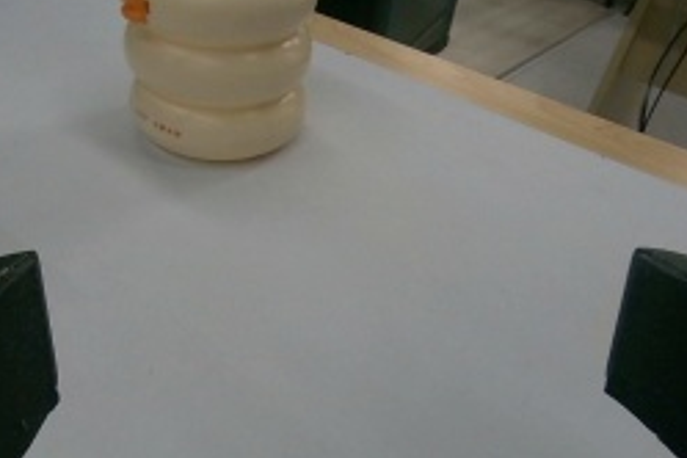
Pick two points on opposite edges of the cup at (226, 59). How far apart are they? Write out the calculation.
True size: about 9.6 cm
Endpoints: (128, 59), (310, 59)
Apparent size = 310 - 128 = 182 px
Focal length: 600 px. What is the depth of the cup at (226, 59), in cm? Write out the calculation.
Distance = focal length * true size / apparent size = 600 * 9.6 / 182 = 31.6 cm
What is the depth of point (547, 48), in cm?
240.4
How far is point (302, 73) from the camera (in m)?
0.327
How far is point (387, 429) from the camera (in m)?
0.220
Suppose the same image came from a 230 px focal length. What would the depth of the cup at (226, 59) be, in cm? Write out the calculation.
Distance = focal length * true size / apparent size = 230 * 9.6 / 182 = 12.1 cm
